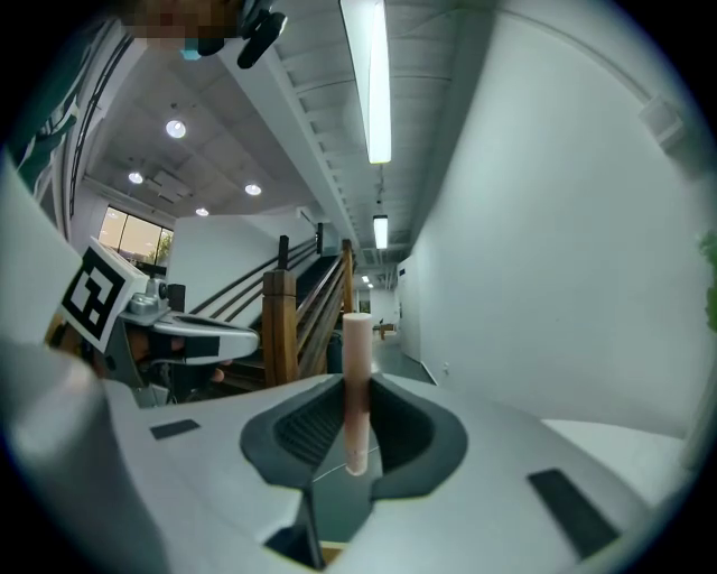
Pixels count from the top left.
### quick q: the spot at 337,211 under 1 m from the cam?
Nope.

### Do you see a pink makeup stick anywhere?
Yep.

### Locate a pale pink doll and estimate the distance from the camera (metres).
Pale pink doll not found.

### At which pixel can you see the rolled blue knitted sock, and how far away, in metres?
Not visible.

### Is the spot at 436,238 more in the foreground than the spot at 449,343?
Nope.

